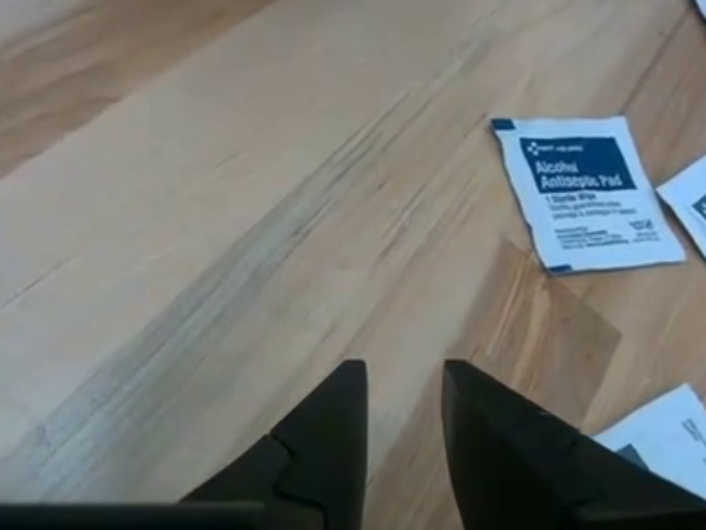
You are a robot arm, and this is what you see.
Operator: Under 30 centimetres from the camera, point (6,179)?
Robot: Yes
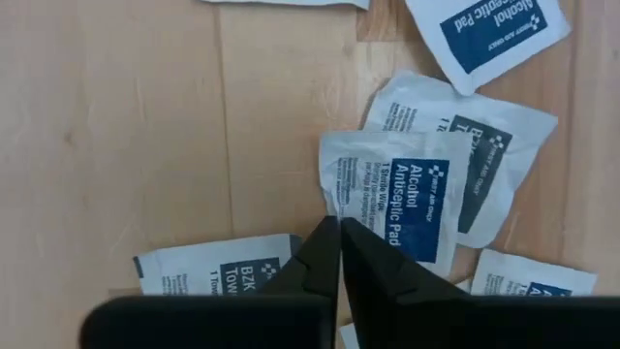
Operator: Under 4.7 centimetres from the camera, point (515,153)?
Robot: No
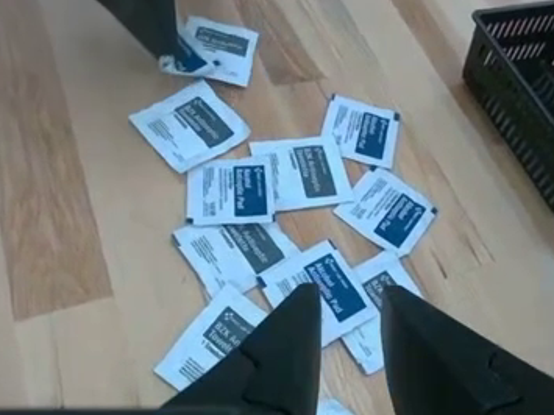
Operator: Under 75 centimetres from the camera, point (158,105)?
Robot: Yes
